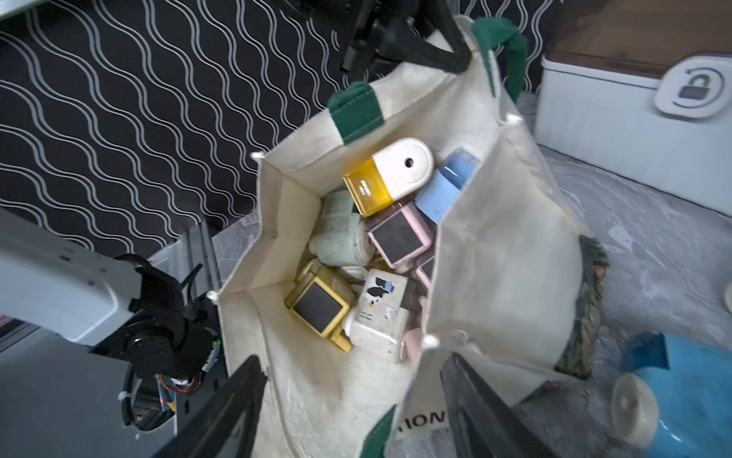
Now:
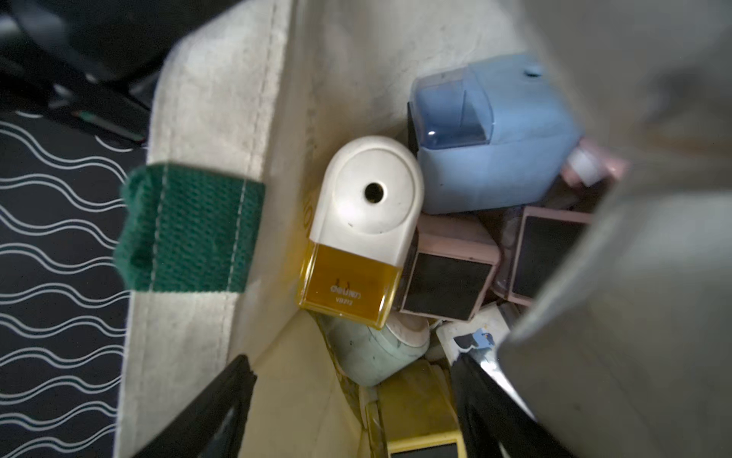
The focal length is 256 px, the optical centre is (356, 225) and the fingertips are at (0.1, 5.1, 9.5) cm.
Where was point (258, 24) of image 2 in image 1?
[429, 79]
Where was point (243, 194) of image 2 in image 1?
[376, 116]
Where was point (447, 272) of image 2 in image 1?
[403, 231]
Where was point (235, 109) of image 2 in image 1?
[401, 96]
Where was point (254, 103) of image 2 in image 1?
[407, 99]
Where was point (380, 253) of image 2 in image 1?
[391, 187]
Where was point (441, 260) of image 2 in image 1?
[405, 222]
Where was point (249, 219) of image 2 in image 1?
[370, 127]
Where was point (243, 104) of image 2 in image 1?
[404, 97]
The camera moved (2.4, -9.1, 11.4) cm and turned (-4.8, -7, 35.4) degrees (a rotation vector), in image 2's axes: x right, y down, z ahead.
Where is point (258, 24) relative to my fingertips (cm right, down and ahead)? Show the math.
Match in image 1: (429, 79)
Lens distortion: small, but non-square pixels can throw off triangulation
Estimated depth: about 7.6 cm
Right of the camera: about -2.9 cm
Down from the camera: about -5.5 cm
From the fingertips = (right, down, depth) - fingertips = (-2.9, -5.5, 7.6) - (0.1, 5.1, 9.5) = (-3.0, -10.6, -1.9) cm
Between the fingers? no
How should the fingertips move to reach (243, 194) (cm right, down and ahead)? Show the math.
Match in image 1: (376, 116)
Lens distortion: small, but non-square pixels can throw off triangulation
Estimated depth: about 8.6 cm
Right of the camera = (x - centre x) * depth / focal length = (243 - 356) * 8.6 / 256 = -3.8 cm
Down from the camera = (y - centre y) * depth / focal length = (194 - 225) * 8.6 / 256 = -1.0 cm
From the fingertips = (right, down, depth) - fingertips = (-3.8, -1.0, 8.6) - (0.1, 5.1, 9.5) = (-3.9, -6.1, -0.9) cm
Between the fingers? no
